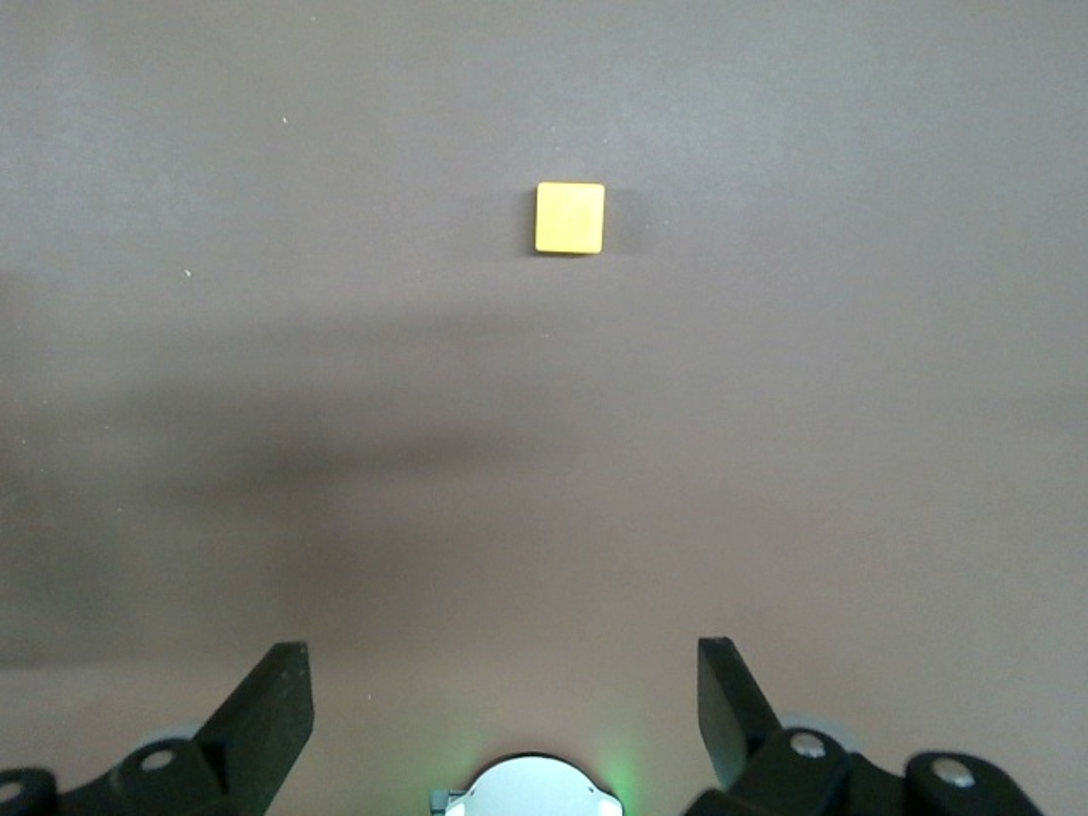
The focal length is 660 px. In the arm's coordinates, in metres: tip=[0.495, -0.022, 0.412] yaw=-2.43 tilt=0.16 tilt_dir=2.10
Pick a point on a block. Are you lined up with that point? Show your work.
Block: pixel (570, 220)
Going straight down, the gripper lands at: (544, 349)
Offset right in the image ≈ 0.022 m
Offset up in the image ≈ 0.107 m
Image right, in the arm's axes = (cos(yaw), sin(yaw)) = (cos(-2.43), sin(-2.43)) = (-0.757, -0.653)
Image up, in the arm's axes = (-sin(yaw), cos(yaw)) = (0.653, -0.757)
Move = offset right · image right + offset up · image up = 0.022 · (-0.757, -0.653) + 0.107 · (0.653, -0.757) = (0.053, -0.095) m
Goal = tip + move = (0.495, -0.022) + (0.053, -0.095) = (0.548, -0.117) m
Length of the move = √(0.053² + (-0.095)²) = 0.109 m
Lined up (within 0.02 m)? 0.109 ≥ 0.02, so no
